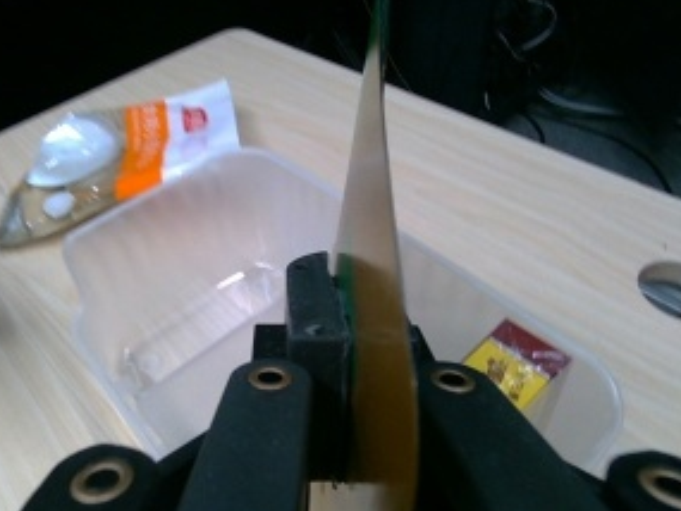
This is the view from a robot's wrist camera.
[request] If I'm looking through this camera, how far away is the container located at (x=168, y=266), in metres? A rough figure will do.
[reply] Approx. 0.31 m.
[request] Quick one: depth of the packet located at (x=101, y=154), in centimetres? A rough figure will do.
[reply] Approx. 41 cm.
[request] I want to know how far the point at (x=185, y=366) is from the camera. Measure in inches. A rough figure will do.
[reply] Approx. 12 in.
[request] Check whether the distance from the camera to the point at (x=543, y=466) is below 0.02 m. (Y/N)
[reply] N.
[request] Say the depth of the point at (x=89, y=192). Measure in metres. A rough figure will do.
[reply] Approx. 0.37 m.
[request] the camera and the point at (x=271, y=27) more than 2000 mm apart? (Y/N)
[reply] N.
